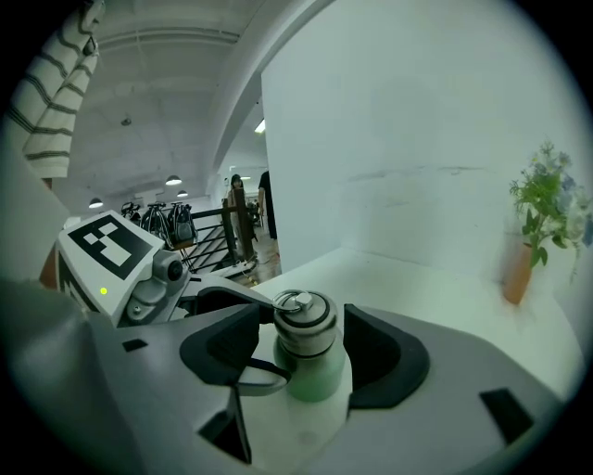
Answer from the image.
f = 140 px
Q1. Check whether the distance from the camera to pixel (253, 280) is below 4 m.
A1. Yes

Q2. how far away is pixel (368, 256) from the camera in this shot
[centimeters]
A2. 47.4 cm

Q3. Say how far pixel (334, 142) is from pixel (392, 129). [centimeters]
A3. 23.4 cm

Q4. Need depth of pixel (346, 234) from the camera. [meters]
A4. 0.562 m

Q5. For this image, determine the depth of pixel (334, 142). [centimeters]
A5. 49.4 cm

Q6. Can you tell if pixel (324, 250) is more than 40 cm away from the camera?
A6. Yes

